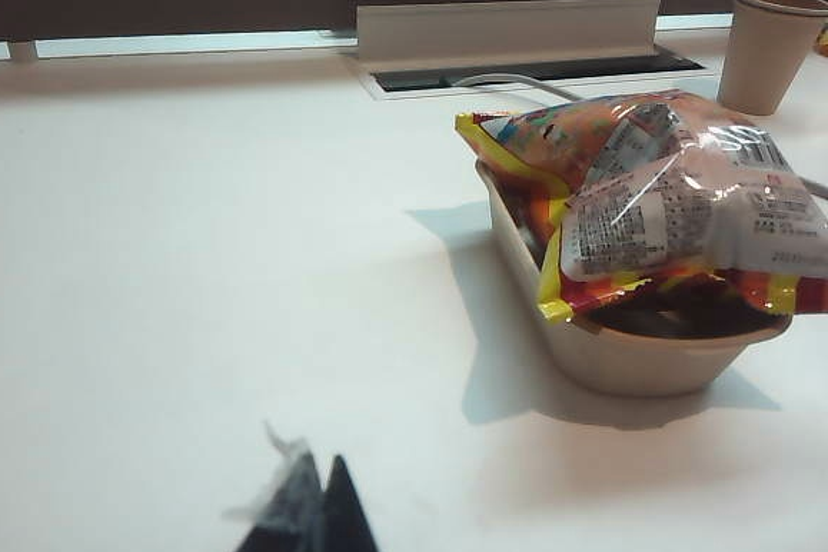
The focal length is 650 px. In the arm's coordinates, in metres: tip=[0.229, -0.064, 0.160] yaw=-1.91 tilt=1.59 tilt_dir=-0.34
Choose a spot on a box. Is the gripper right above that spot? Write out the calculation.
Box: pixel (615, 353)
Spot straight below the gripper: below the image
Offset right in the image ≈ 0.107 m
Offset up in the image ≈ 0.148 m
Image right, in the arm's axes = (cos(yaw), sin(yaw)) = (cos(-1.91), sin(-1.91)) = (-0.333, -0.943)
Image up, in the arm's axes = (-sin(yaw), cos(yaw)) = (0.943, -0.333)
Move = offset right × image right + offset up × image up = 0.107 × (-0.333, -0.943) + 0.148 × (0.943, -0.333) = (0.104, -0.150) m
Goal = tip + move = (0.229, -0.064) + (0.104, -0.150) = (0.333, -0.214) m
Length of the move = √(0.104² + (-0.150)²) = 0.183 m
Lined up (within 0.02 m)? 0.183 ≥ 0.02, so no
